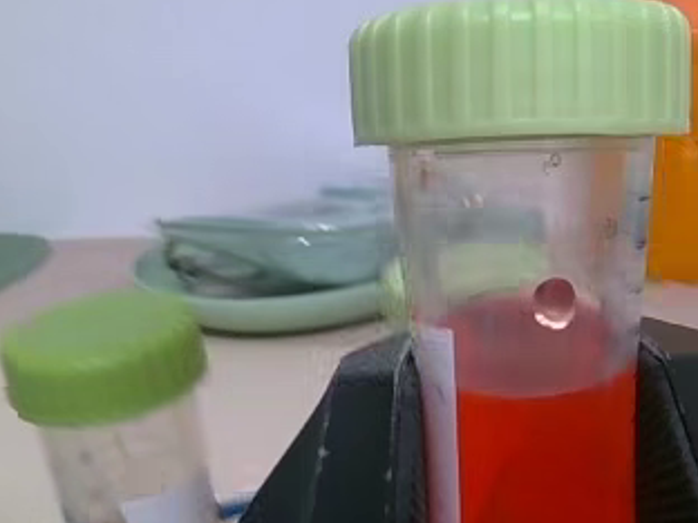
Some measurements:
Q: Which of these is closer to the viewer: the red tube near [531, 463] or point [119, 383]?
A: red tube near [531, 463]
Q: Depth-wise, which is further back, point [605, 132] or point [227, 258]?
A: point [227, 258]
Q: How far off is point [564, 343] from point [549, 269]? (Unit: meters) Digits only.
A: 0.007
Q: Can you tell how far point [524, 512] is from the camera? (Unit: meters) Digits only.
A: 0.083
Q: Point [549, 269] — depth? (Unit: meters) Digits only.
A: 0.079
